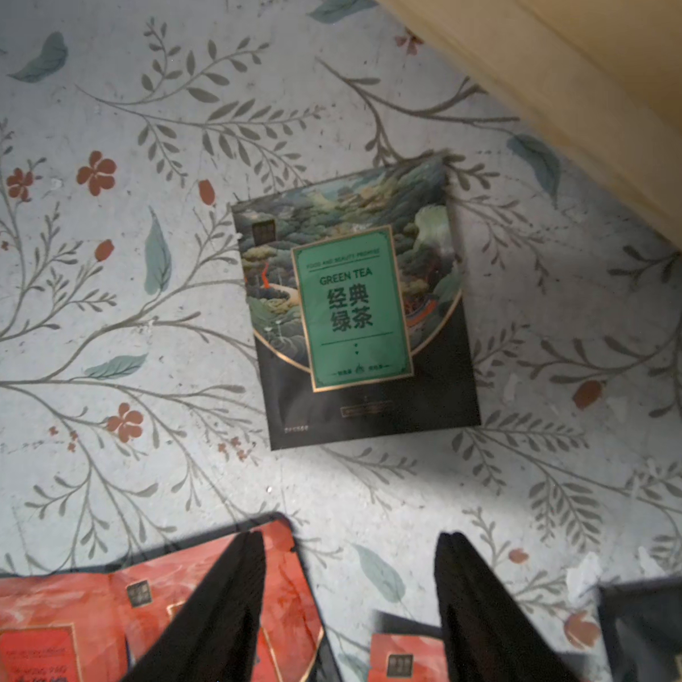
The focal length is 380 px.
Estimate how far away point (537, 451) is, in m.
0.138
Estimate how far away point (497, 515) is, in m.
0.141
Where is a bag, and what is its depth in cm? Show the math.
Pixel: (349, 252)
Endpoints: (252, 323), (461, 289)
Span in the image = sqrt((461 - 252)**2 + (323 - 289)**2) = 212 px
True span ~ 8.0 cm
Depth = focal length * true span / span in the image = 380 * 8.0 / 212 = 14.3 cm
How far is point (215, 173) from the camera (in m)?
0.150
